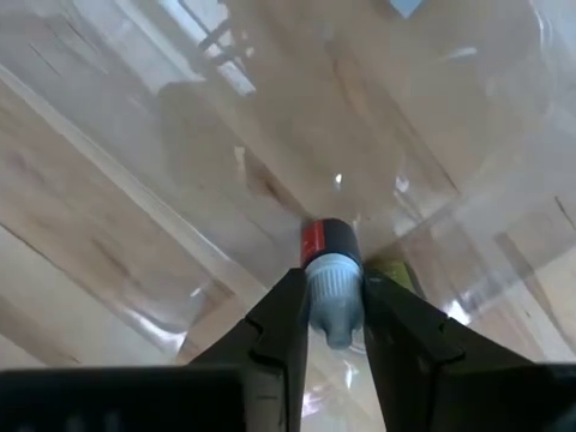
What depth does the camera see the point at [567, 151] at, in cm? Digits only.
12.2
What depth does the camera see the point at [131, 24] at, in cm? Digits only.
11.2
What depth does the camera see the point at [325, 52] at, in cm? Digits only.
11.3
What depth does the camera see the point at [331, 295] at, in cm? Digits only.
9.9
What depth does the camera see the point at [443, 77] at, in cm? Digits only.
11.5
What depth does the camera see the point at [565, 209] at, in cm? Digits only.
13.0
